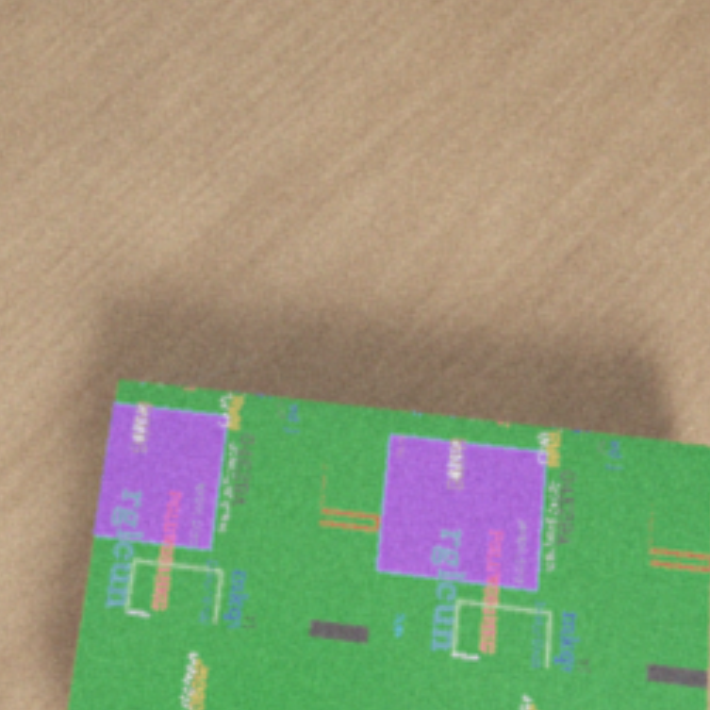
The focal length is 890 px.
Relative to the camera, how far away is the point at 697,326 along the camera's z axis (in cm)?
30.3

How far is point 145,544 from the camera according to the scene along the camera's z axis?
25.2cm

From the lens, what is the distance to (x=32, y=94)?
31.0 centimetres

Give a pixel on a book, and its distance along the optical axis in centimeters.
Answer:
(394, 626), 25.1 centimeters

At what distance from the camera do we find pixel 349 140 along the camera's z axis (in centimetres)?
31.2

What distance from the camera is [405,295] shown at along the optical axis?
299 mm
